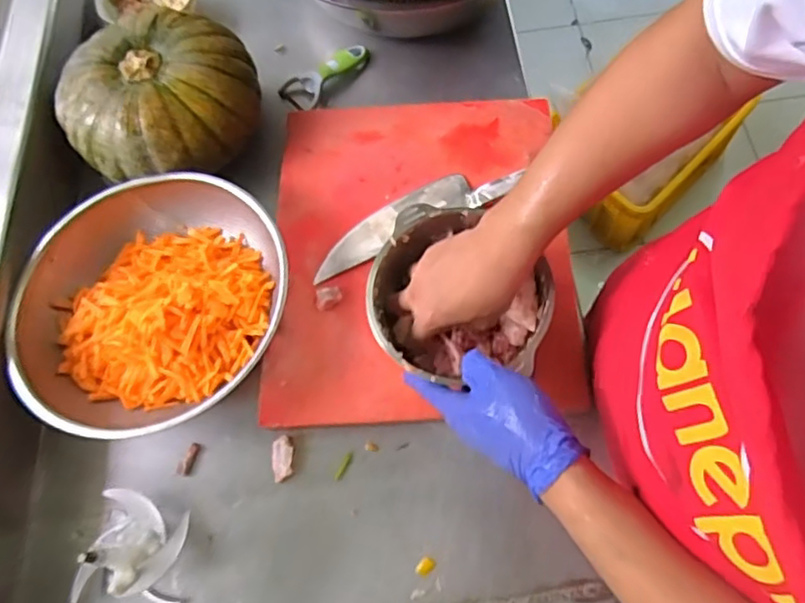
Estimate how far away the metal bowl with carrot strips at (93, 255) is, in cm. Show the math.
Endpoints: (9, 306), (282, 306)
True span ≈ 29.7 cm
Span in the image = 282 - 9 = 273 px
Focal length ≈ 600 px
Distance from the camera = focal length * true span / span in the image = 600 * 29.7 / 273 = 65.3 cm
